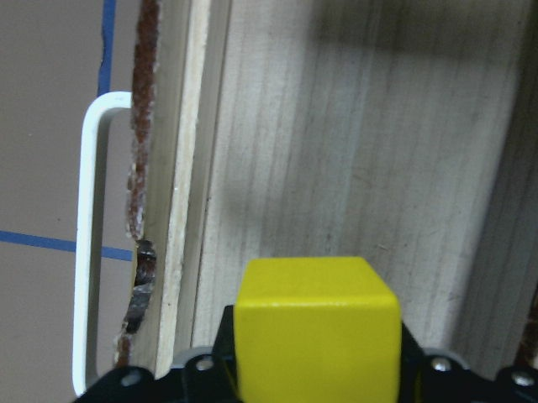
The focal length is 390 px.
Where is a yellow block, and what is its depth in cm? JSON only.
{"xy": [318, 322], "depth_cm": 11.7}
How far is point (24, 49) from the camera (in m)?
0.319
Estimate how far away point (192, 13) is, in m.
0.160
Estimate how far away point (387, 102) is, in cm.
20.4
